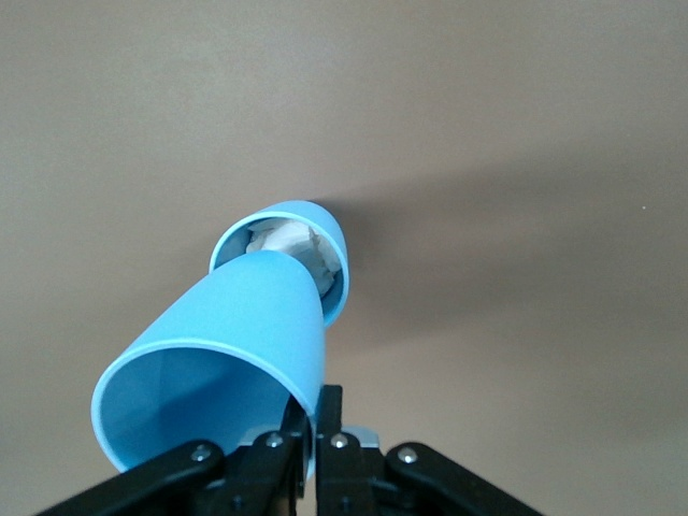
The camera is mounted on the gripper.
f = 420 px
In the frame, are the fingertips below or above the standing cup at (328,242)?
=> Below
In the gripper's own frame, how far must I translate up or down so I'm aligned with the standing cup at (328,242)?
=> Up: 5.8 centimetres
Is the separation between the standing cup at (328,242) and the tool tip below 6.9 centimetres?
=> No
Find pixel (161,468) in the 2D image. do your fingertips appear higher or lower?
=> Higher
